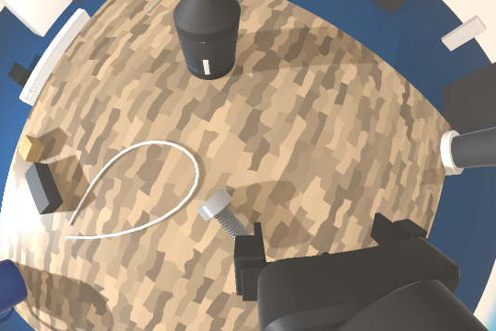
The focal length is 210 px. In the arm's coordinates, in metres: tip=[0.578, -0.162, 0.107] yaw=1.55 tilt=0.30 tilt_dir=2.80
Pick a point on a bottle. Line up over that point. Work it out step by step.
Bottle: pixel (208, 35)
Where the gripper would land: (282, 212)
Gap right in the picture ≈ -0.085 m
Gap up in the picture ≈ 0.167 m
Picture right, in the arm's axes = (cos(yaw), sin(yaw)) = (cos(1.55), sin(1.55)) = (0.021, 1.000)
Picture up, in the arm's axes = (-sin(yaw), cos(yaw)) = (-1.000, 0.021)
Move = gap right · picture right + gap up · picture up = -0.085 · (0.021, 1.000) + 0.167 · (-1.000, 0.021) = (-0.169, -0.081) m
New position = tip + move = (0.578, -0.162) + (-0.169, -0.081) = (0.409, -0.243) m
Length of the move = √((-0.169)² + (-0.081)²) = 0.187 m
Lined up already (within 0.02 m)? 0.187 ≥ 0.02, so no
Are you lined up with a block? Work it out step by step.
Block: pixel (43, 188)
Where the gripper would land: (282, 212)
Gap right in the picture ≈ -0.319 m
Gap up in the picture ≈ 0.026 m
Picture right, in the arm's axes = (cos(yaw), sin(yaw)) = (cos(1.55), sin(1.55)) = (0.021, 1.000)
Picture up, in the arm's axes = (-sin(yaw), cos(yaw)) = (-1.000, 0.021)
Move = gap right · picture right + gap up · picture up = -0.319 · (0.021, 1.000) + 0.026 · (-1.000, 0.021) = (-0.033, -0.318) m
New position = tip + move = (0.578, -0.162) + (-0.033, -0.318) = (0.545, -0.480) m
Length of the move = √((-0.033)² + (-0.318)²) = 0.320 m
Lined up (within 0.02 m)? 0.320 ≥ 0.02, so no
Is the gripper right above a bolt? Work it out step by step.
Bolt: pixel (222, 215)
Where the gripper would land: (282, 212)
Gap right in the picture ≈ -0.071 m
Gap up in the picture ≈ 0.003 m
Picture right, in the arm's axes = (cos(yaw), sin(yaw)) = (cos(1.55), sin(1.55)) = (0.021, 1.000)
Picture up, in the arm's axes = (-sin(yaw), cos(yaw)) = (-1.000, 0.021)
Move = gap right · picture right + gap up · picture up = -0.071 · (0.021, 1.000) + 0.003 · (-1.000, 0.021) = (-0.004, -0.071) m
New position = tip + move = (0.578, -0.162) + (-0.004, -0.071) = (0.574, -0.233) m
Length of the move = √((-0.004)² + (-0.071)²) = 0.071 m
Lined up (within 0.02 m)? 0.071 ≥ 0.02, so no
